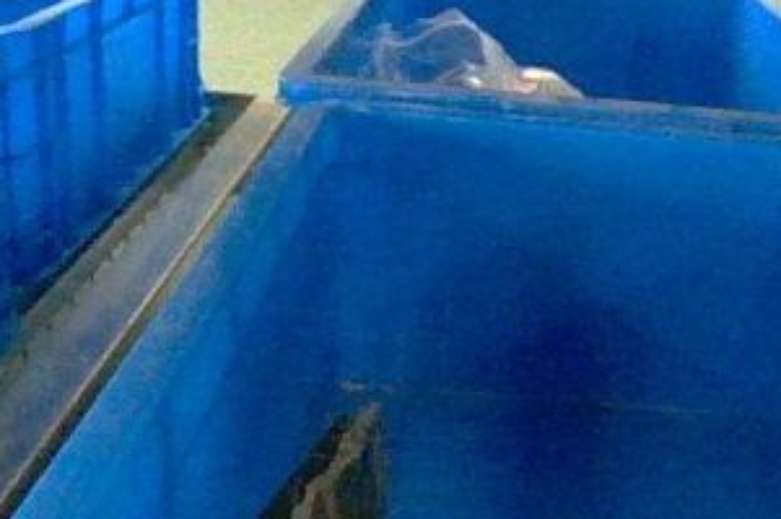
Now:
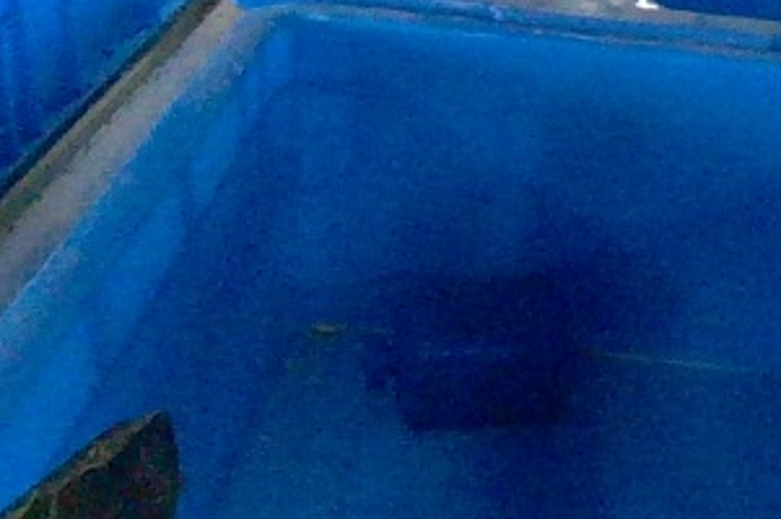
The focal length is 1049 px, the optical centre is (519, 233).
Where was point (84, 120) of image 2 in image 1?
[113, 229]
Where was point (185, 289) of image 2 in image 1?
[271, 313]
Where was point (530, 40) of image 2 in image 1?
[534, 126]
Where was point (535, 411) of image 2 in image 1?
[547, 445]
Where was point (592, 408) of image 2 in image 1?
[595, 445]
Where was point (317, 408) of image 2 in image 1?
hidden
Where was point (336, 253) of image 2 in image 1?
[365, 317]
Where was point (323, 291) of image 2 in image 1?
[353, 353]
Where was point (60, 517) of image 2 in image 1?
on the gripper
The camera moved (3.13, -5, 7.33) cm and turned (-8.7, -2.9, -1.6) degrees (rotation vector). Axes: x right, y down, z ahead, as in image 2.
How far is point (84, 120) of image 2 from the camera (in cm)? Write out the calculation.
Match in image 1: (113, 229)
Lens distortion: small
Without the rotation = (113, 229) rotated by (8.7, 2.9, 1.6) degrees = (171, 59)
Parallax in x = 171 - 84 = 87 px
Pixels from centre = 171 - 519 = -348 px
Depth = (focal length * move right - pixels from centre * move ahead) / parallax = (1049 * 3.13 - (-348) * 7.33) / 87 = (3283.37 - (-2550.84)) / 87 = 5834.21 / 87 = 67.1 cm
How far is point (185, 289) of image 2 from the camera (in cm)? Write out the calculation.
Match in image 1: (271, 313)
Lens distortion: small
Without the rotation = (271, 313) rotated by (8.7, 2.9, 1.6) degrees = (327, 147)
Parallax in x = 327 - 185 = 142 px
Pixels from centre = 327 - 519 = -192 px
Depth = (focal length * move right - pixels from centre * move ahead) / parallax = (1049 * 3.13 - (-192) * 7.33) / 142 = (3283.37 - (-1407.36)) / 142 = 4690.73 / 142 = 33.0 cm
